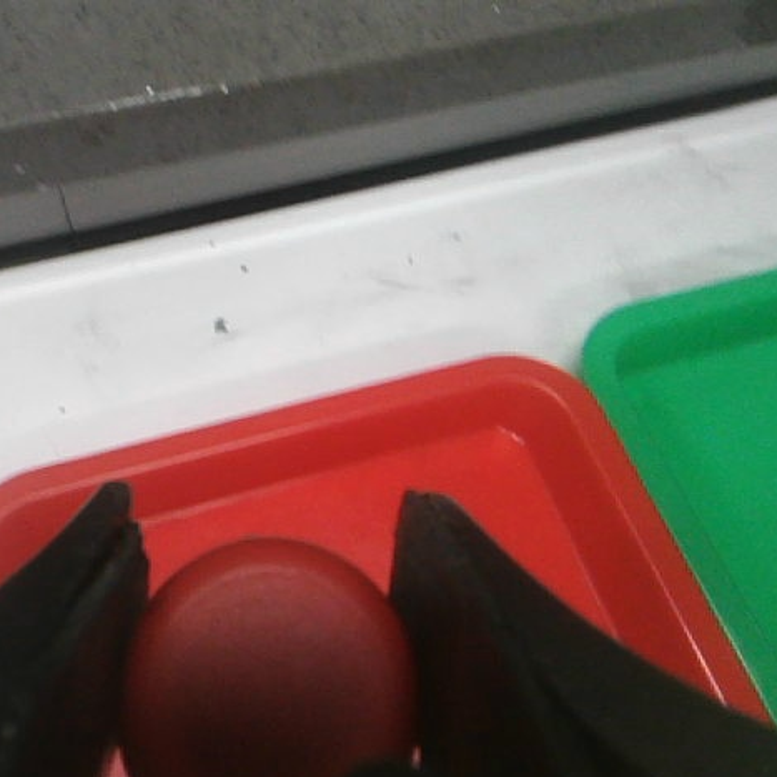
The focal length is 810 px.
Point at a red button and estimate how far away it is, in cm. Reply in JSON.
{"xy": [272, 669], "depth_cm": 9.8}
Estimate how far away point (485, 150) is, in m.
0.440
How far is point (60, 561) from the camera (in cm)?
9.4
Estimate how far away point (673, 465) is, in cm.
35.3
